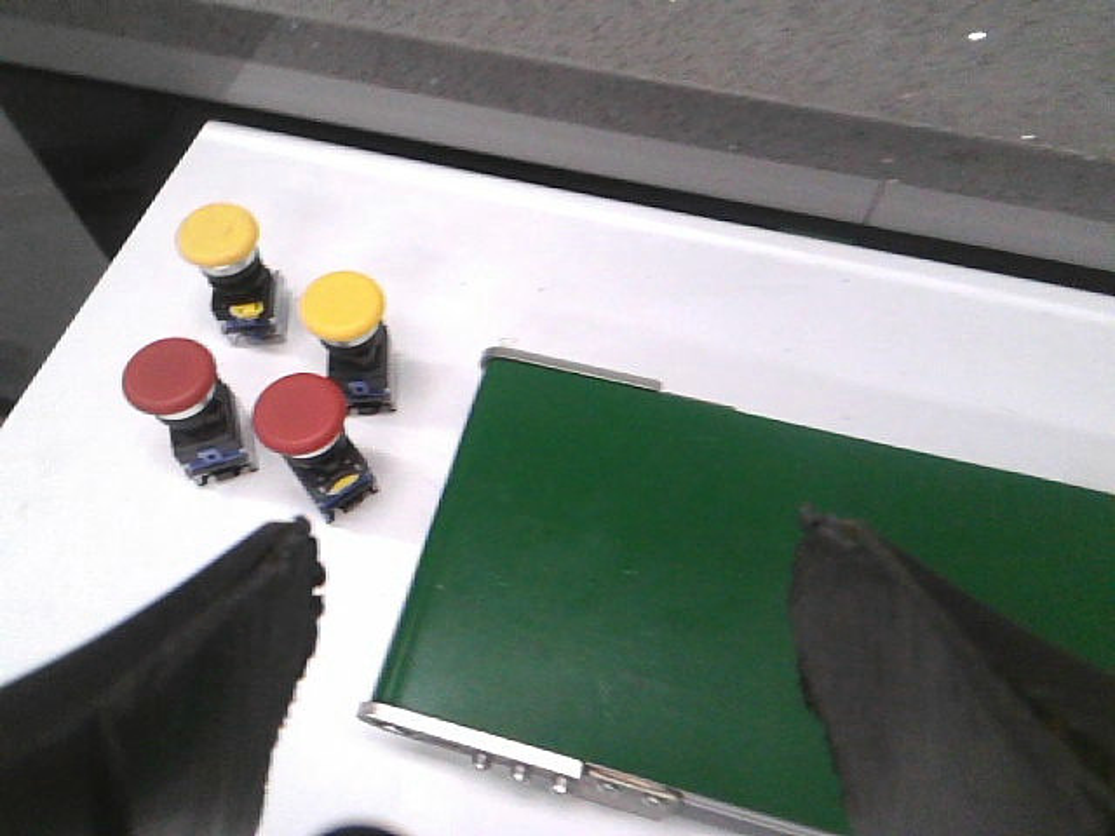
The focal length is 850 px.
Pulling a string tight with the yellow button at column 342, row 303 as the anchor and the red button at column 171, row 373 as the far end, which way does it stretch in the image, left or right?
left
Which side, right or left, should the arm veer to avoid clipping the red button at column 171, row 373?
right
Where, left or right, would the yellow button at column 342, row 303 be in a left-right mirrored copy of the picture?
right
